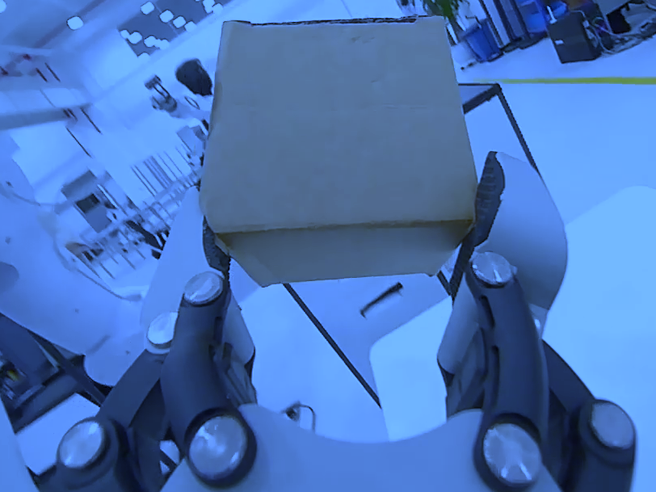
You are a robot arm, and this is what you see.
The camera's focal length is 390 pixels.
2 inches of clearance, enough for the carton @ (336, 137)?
No

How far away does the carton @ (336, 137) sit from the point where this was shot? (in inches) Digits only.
4.7

